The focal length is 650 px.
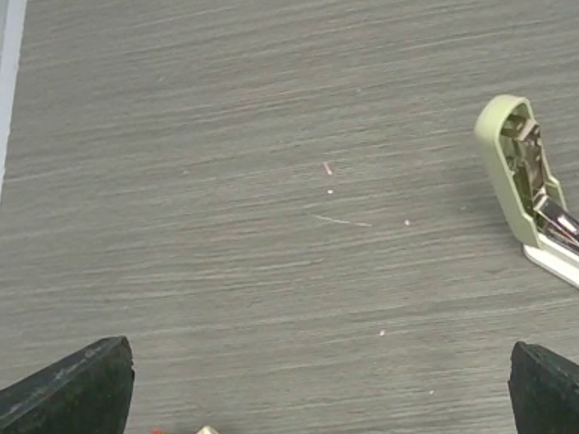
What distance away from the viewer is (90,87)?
51.2 centimetres

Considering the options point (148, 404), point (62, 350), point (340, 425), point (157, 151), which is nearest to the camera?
point (340, 425)

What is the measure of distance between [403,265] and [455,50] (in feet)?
0.530

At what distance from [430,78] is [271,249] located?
0.160 meters

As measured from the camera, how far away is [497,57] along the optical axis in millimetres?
440

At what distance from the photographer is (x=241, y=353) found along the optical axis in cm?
39.6

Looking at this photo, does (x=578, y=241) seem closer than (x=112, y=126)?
Yes

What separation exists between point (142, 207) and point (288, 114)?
120mm

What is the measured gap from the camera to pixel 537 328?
0.361 m

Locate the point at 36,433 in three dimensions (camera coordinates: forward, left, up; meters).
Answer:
(0.100, 0.039, -0.034)

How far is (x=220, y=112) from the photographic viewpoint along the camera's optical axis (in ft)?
1.556

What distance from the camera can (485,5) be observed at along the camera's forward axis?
1.509 feet

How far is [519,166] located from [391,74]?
0.527ft

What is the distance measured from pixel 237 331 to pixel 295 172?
0.373 feet

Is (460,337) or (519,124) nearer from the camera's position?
(519,124)

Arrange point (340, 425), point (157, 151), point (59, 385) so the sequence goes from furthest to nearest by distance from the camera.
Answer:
point (157, 151)
point (340, 425)
point (59, 385)

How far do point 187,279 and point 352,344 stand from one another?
118 millimetres

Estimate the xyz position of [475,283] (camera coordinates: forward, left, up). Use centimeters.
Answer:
(38.0, -11.2, -4.0)

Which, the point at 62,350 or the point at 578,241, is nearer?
the point at 578,241

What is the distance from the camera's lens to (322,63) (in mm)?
471

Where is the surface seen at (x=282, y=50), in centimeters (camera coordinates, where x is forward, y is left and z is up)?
(48.5, 0.5, 12.1)

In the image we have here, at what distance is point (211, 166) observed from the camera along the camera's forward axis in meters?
0.457

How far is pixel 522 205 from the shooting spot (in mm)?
339
